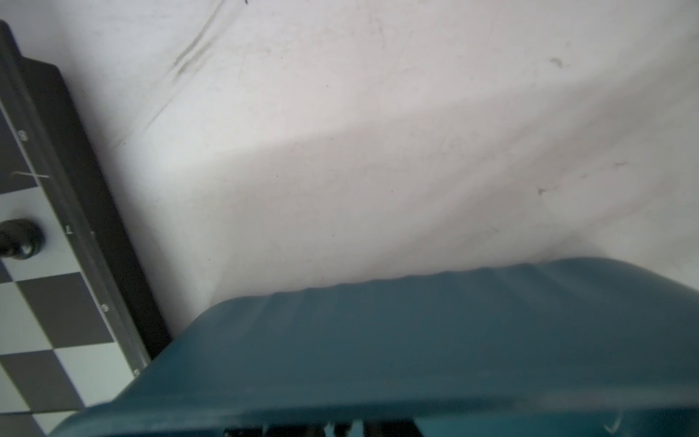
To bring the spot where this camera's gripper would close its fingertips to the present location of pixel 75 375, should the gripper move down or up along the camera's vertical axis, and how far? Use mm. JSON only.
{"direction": "down", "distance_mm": 29}

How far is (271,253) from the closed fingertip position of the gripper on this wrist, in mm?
50

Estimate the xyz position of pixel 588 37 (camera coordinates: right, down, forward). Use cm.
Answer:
(8.7, -5.5, 8.5)

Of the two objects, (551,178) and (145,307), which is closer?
(551,178)

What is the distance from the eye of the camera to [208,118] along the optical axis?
103 millimetres

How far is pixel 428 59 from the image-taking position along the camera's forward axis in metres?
0.091

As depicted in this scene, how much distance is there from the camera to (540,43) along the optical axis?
0.285ft

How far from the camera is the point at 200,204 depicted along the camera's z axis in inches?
4.47

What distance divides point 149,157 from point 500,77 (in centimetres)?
14.8

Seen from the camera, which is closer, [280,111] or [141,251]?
[280,111]

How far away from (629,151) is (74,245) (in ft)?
0.739

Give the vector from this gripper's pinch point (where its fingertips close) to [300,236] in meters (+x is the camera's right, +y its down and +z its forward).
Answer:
(-0.018, -0.038, 0.020)

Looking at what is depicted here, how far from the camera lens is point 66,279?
0.351 ft

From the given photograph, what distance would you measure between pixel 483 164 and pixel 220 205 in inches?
4.54

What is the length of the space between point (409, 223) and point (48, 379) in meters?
0.196

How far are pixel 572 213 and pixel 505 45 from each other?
6.9cm

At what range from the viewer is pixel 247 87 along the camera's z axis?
0.099m

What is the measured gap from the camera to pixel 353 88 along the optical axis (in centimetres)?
9.6

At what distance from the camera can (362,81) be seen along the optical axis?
0.095m

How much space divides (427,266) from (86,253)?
147mm

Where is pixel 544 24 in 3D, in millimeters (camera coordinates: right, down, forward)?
(72, -59, 85)

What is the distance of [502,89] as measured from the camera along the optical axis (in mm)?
92

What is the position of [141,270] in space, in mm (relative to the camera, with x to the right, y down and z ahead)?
(-100, 30, 124)

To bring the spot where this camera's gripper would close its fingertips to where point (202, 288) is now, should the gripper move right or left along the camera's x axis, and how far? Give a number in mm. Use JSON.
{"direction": "left", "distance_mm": 70}
